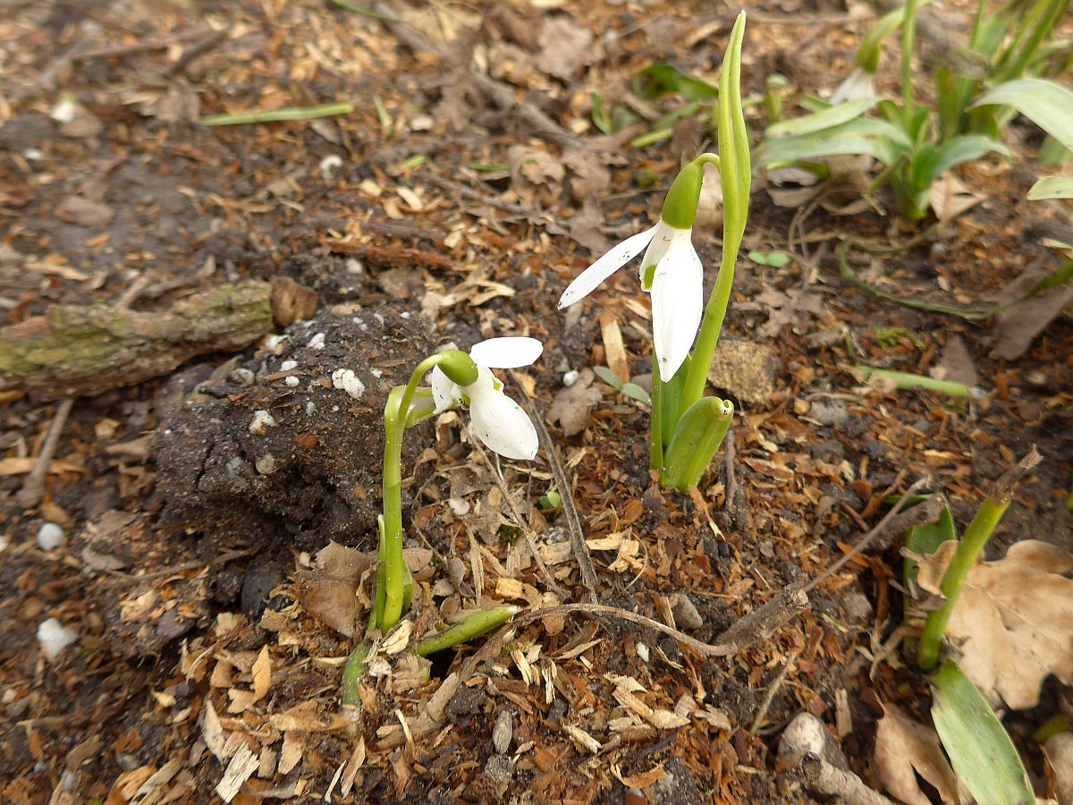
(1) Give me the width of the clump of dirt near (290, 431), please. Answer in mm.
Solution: ~37 mm
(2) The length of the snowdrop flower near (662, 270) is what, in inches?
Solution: ~1.2 in
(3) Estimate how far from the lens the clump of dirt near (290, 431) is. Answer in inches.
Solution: ~6.1 in
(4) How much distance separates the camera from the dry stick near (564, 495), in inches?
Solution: ~6.4 in
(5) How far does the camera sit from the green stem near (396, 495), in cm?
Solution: ~13.1 cm
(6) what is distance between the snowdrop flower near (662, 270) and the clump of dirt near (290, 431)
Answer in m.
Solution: ~0.065 m
